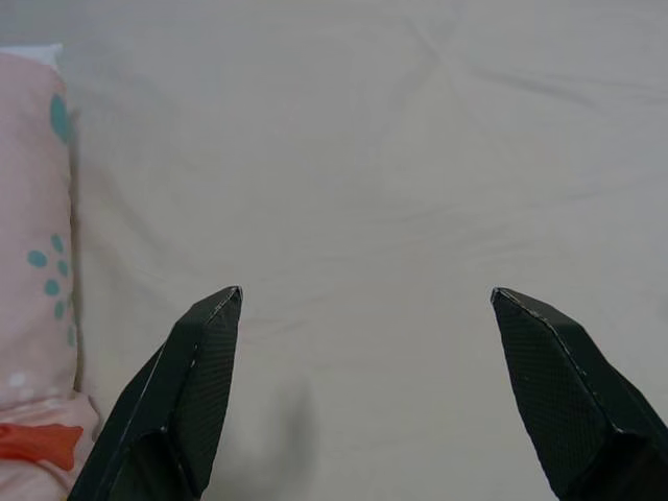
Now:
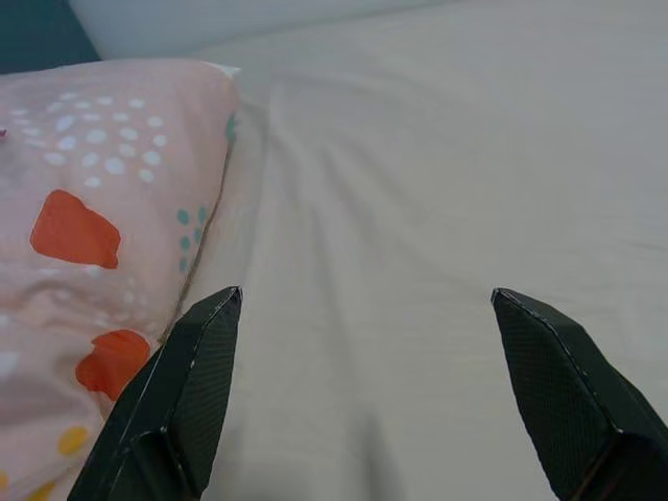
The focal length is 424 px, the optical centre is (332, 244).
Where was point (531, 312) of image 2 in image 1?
on the gripper
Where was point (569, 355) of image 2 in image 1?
on the gripper
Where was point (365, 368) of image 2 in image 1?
hidden
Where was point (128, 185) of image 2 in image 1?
out of view
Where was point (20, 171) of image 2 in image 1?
out of view
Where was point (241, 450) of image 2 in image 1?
out of view
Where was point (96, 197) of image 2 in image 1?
out of view
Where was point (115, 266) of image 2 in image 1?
out of view
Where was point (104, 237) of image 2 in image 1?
out of view
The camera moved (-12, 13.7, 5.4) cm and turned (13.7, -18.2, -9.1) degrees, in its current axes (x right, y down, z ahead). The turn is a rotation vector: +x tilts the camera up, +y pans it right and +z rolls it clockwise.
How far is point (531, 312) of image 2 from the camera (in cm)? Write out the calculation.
In image 1: it moves with the camera, so can't triangulate
Depth by eye ≈ 9.2 cm
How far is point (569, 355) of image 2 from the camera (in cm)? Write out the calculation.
In image 1: it moves with the camera, so can't triangulate
Depth by eye ≈ 7.8 cm
